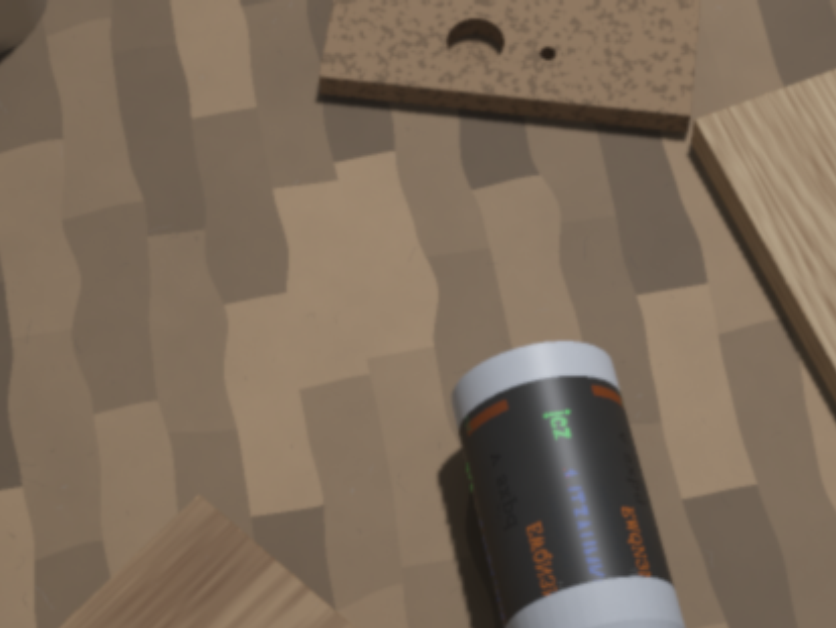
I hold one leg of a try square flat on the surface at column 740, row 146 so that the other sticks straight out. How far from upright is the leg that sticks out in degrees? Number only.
0
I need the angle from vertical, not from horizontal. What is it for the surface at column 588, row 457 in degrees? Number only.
73
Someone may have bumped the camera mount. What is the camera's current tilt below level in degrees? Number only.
61
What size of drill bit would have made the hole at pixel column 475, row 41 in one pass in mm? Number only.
26
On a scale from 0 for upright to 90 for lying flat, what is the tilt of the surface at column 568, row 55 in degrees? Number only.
89
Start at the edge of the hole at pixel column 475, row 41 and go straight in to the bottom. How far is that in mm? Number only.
11
